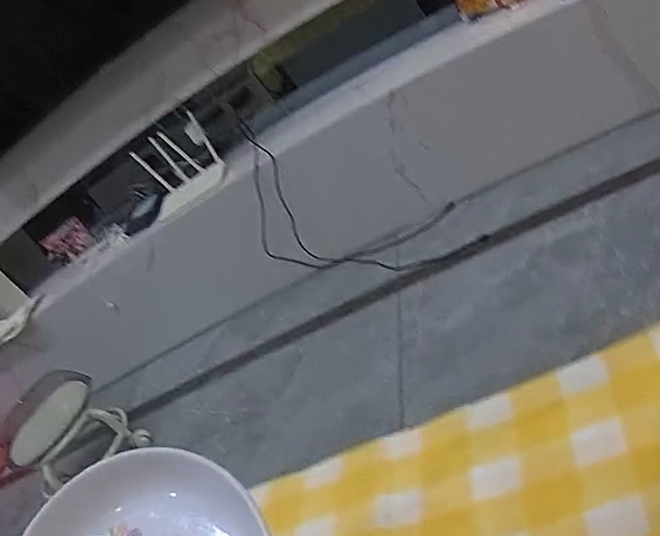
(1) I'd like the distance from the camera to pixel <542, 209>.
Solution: 1.29 meters
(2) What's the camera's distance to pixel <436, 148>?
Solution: 1.42 meters
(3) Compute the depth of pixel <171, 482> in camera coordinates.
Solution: 0.17 meters
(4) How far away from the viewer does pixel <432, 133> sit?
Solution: 1.41 meters
